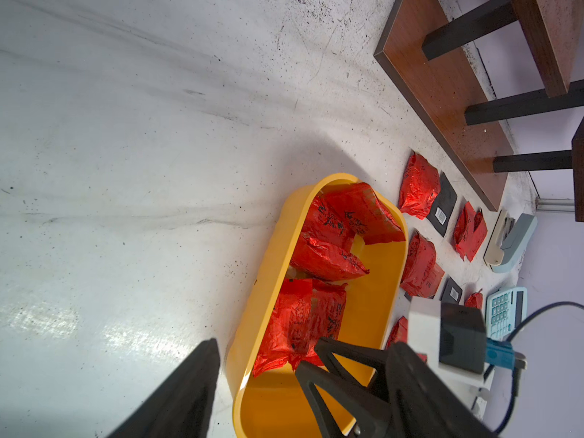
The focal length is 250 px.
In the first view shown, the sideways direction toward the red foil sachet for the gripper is right.
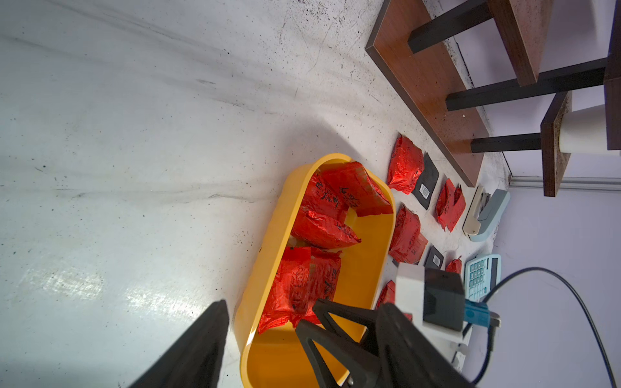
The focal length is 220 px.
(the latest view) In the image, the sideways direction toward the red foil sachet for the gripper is right.
